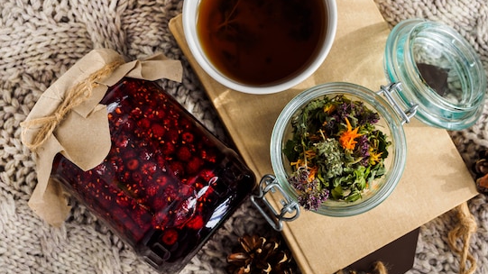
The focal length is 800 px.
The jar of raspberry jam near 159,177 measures 8.9 cm across.
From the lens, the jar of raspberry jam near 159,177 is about 49.6 cm away.
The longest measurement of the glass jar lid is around 8.6 cm.
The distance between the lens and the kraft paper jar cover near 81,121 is 48.4 cm.
